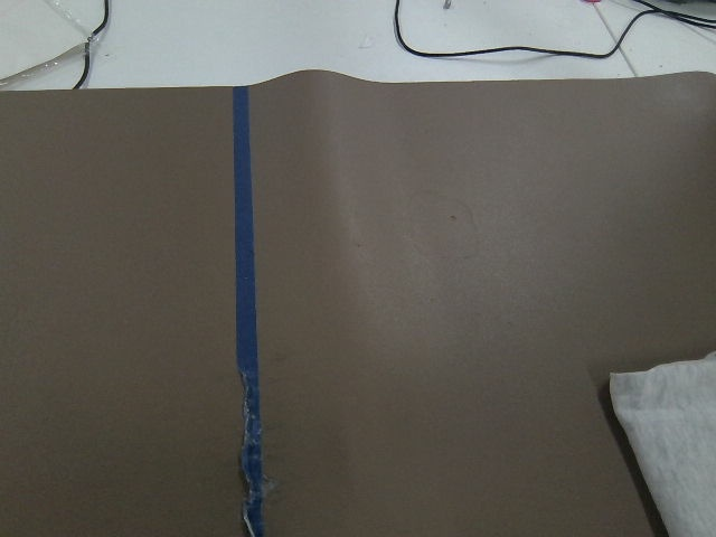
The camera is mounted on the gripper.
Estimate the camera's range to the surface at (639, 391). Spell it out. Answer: twenty-six centimetres
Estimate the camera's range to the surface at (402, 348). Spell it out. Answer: twenty-six centimetres
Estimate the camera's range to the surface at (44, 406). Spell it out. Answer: twenty-three centimetres
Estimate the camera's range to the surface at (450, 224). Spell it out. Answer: thirty centimetres
